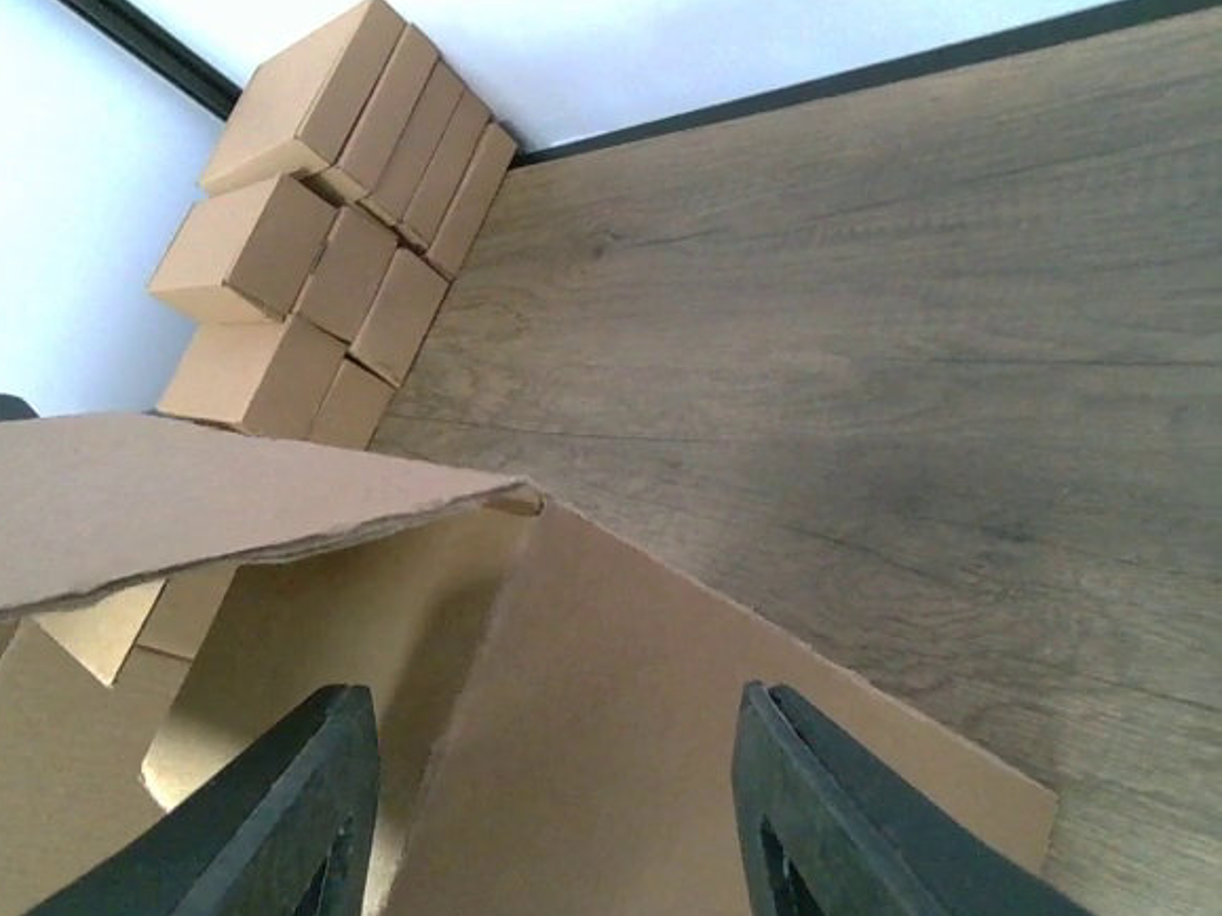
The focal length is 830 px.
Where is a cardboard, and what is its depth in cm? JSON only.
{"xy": [239, 260], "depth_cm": 57.3}
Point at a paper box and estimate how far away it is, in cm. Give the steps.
Position in the image: (338, 296)
Edge pixels: (322, 327), (373, 221)
Span in the image = sqrt((373 - 322)^2 + (327 - 221)^2) = 118 px
Physical span: about 9.2 cm
Distance = focal length * physical span / span in the image = 830 * 9.2 / 118 = 64.7 cm
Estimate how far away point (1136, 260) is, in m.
0.321
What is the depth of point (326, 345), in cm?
61.7
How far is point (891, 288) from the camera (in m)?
0.392
